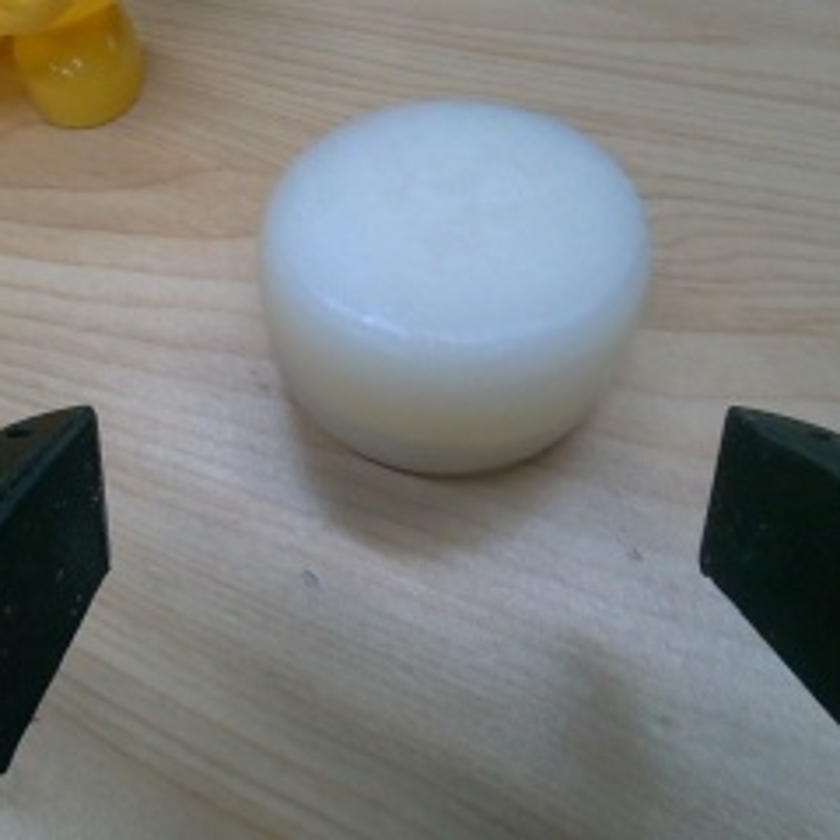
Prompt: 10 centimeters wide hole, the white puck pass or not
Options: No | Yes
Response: Yes

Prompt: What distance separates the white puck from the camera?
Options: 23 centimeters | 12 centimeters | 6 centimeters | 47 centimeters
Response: 12 centimeters

